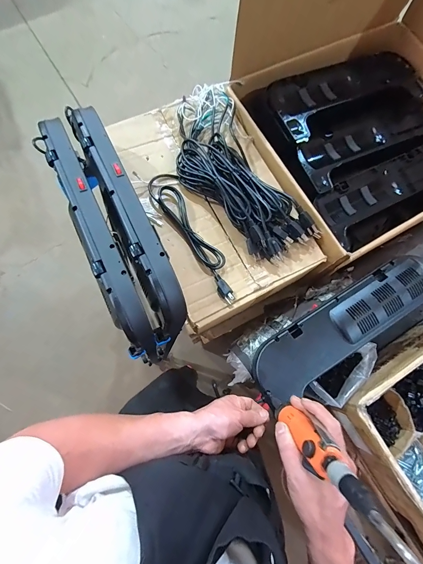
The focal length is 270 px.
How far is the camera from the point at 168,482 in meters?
0.33

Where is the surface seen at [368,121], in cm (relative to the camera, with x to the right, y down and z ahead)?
(43.8, -44.9, 74.4)

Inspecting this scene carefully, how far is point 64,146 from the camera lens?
19.07 inches

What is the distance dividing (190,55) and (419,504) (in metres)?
2.56

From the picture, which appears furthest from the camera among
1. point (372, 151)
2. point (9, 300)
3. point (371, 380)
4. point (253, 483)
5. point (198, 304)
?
point (9, 300)

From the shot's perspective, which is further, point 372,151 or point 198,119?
point 372,151

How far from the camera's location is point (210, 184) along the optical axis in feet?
1.98

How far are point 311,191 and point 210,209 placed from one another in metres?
0.27

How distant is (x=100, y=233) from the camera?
1.453 feet

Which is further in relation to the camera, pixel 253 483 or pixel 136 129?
pixel 136 129

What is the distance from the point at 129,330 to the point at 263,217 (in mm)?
358

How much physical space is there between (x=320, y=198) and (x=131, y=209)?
0.49m

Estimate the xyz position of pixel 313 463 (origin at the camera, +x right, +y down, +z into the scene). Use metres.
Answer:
(0.122, 0.219, 0.321)

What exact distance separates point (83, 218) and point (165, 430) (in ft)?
1.22

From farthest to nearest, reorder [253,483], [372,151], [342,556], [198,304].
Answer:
[372,151] → [198,304] → [253,483] → [342,556]

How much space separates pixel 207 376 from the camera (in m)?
1.44

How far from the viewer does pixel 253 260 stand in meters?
0.61

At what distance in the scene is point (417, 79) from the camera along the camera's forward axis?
2.523 ft

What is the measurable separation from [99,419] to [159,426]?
0.09 meters

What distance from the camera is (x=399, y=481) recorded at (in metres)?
0.56

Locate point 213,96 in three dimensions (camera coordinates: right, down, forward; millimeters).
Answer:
(6, -469, 673)

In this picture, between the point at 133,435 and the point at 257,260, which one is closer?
the point at 133,435

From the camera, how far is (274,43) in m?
0.66
